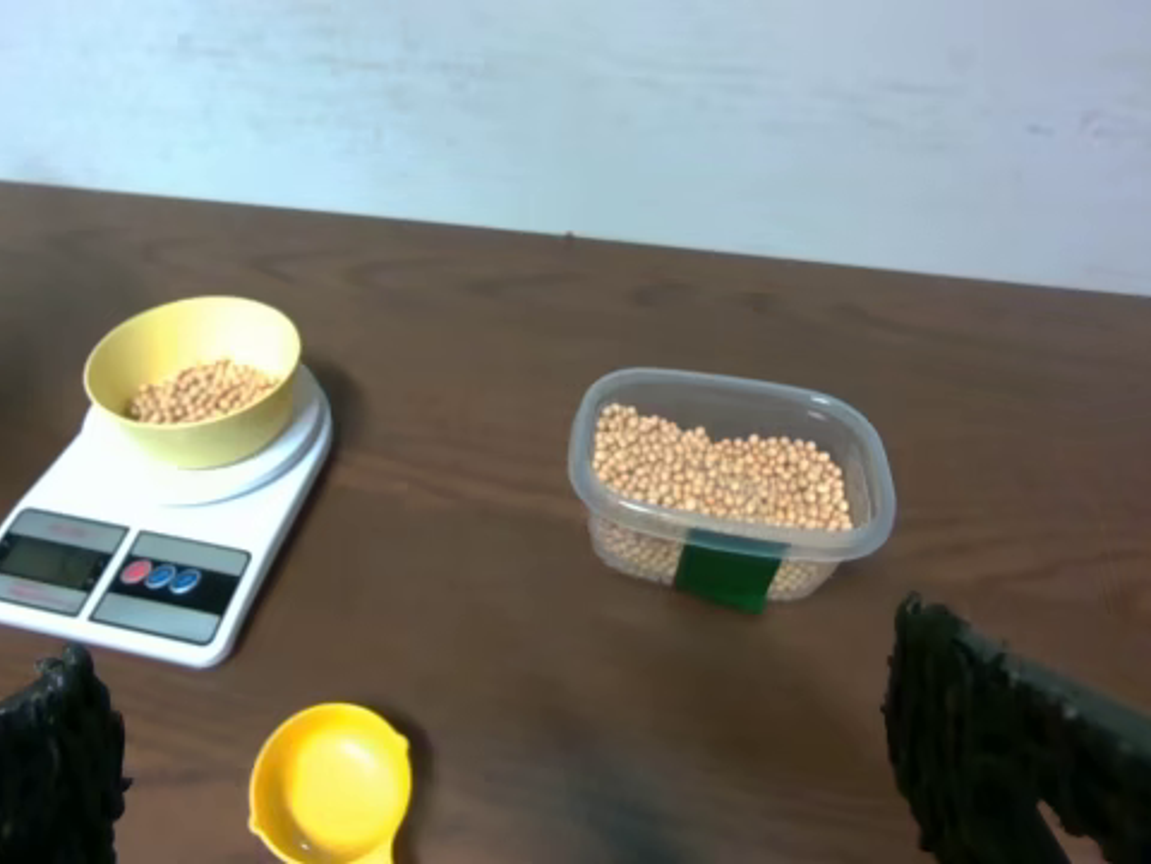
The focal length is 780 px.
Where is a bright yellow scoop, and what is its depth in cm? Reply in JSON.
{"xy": [332, 764], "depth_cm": 33.2}
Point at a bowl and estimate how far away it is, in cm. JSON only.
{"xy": [193, 332], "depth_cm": 48.4}
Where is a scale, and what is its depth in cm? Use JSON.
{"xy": [130, 553], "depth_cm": 41.5}
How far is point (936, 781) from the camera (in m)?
0.085
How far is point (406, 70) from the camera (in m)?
0.652
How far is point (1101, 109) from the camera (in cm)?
57.3
